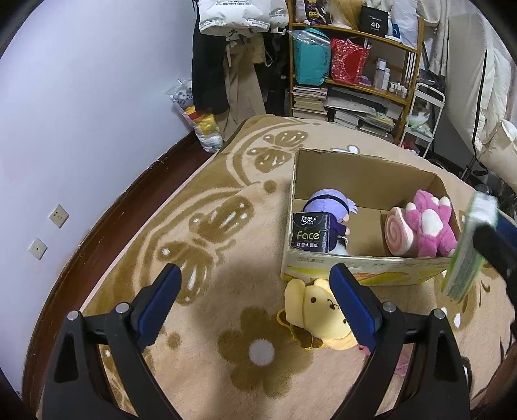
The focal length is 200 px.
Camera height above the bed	10 inches
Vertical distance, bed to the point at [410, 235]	3 inches
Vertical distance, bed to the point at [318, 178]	3 inches
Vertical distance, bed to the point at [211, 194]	0 inches
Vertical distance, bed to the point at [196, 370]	0 inches
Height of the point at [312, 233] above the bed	3 inches
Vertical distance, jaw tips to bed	6 inches
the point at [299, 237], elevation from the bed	3 inches
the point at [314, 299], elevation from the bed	2 inches
